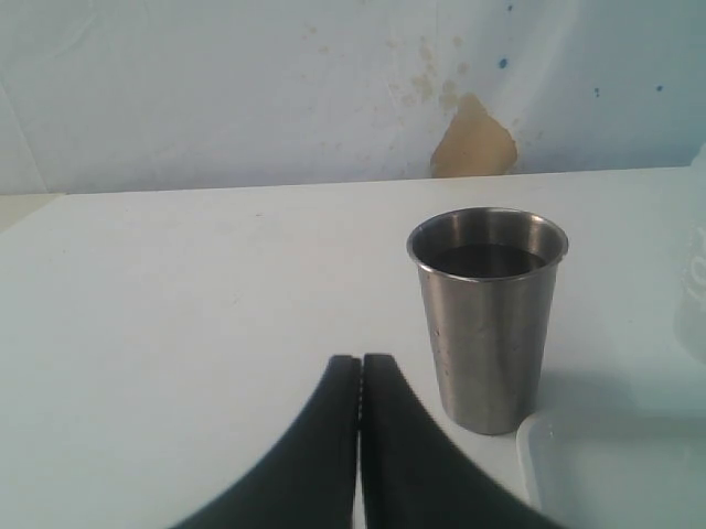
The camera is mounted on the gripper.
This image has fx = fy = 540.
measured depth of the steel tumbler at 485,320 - 293 mm.
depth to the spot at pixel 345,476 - 72 mm.
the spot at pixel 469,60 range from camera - 695 mm.
